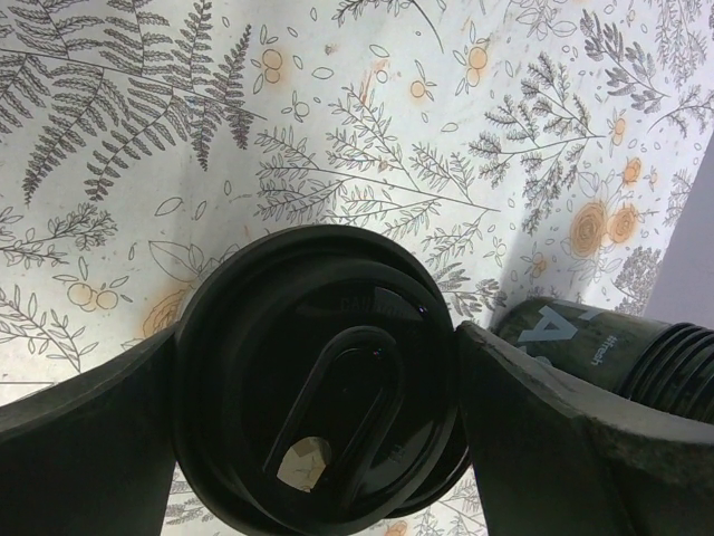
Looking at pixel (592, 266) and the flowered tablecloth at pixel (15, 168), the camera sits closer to the flowered tablecloth at pixel (15, 168).
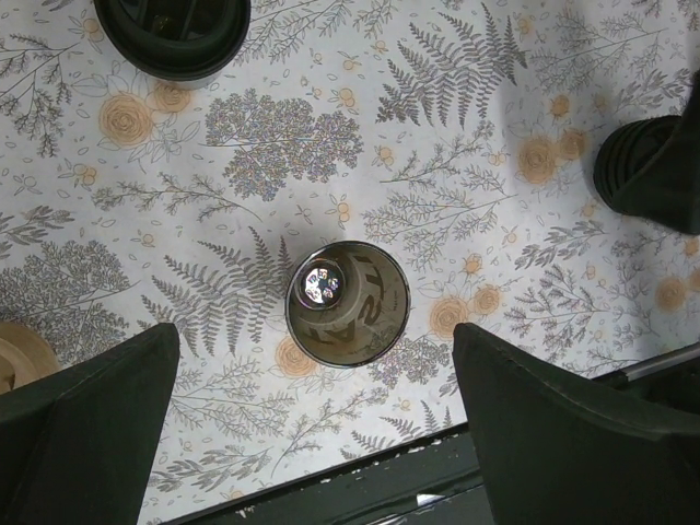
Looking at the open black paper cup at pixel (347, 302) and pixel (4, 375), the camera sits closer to pixel (4, 375).
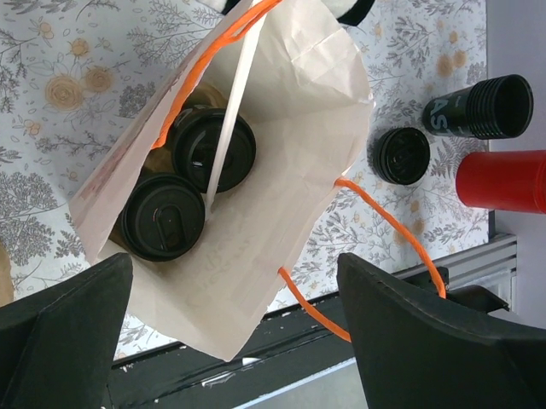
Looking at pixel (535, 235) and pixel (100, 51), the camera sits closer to pixel (100, 51).
